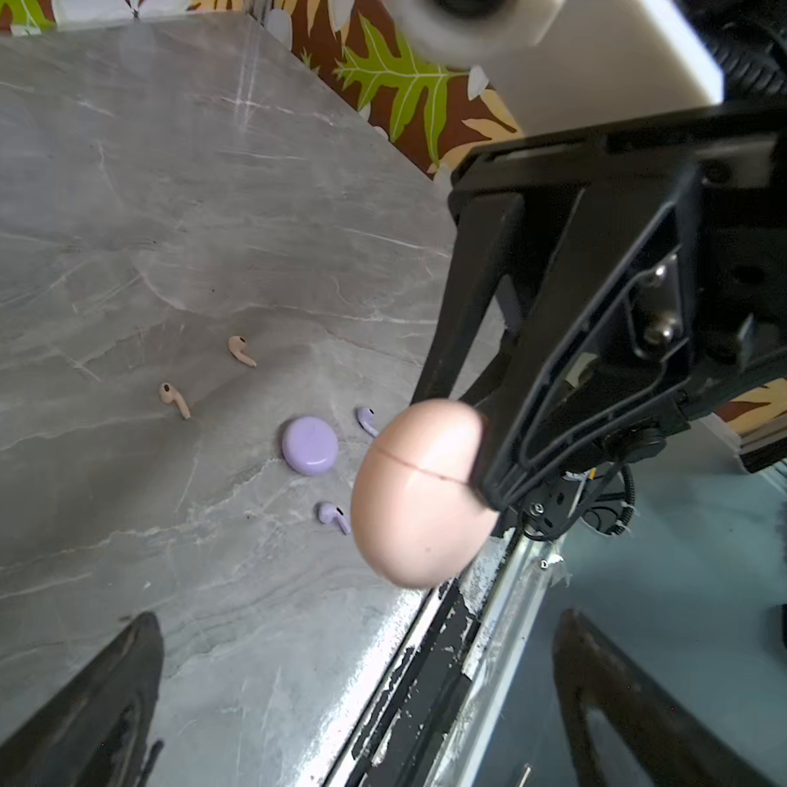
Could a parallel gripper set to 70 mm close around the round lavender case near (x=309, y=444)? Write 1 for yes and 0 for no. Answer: 1
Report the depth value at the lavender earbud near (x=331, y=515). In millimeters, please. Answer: 367 mm
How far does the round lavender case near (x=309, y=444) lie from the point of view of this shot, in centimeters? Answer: 37.5 cm
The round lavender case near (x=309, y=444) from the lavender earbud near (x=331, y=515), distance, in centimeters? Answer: 5.8 cm
